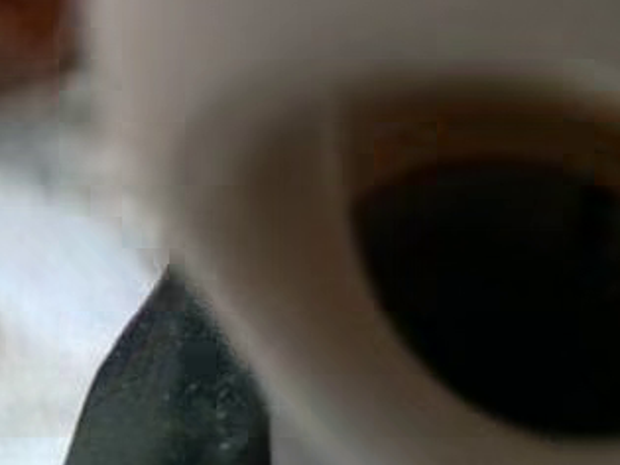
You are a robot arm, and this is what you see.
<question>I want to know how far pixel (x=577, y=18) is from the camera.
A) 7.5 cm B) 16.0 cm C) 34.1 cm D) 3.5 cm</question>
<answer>A</answer>
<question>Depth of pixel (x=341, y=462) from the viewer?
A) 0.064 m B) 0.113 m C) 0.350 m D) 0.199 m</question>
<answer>A</answer>
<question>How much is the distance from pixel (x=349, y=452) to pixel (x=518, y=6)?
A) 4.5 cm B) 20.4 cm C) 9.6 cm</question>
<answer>A</answer>
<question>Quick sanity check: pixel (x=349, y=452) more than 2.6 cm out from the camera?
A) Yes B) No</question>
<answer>A</answer>
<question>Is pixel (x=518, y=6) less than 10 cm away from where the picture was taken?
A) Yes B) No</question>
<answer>A</answer>
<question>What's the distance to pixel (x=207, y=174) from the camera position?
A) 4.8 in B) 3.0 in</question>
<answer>B</answer>
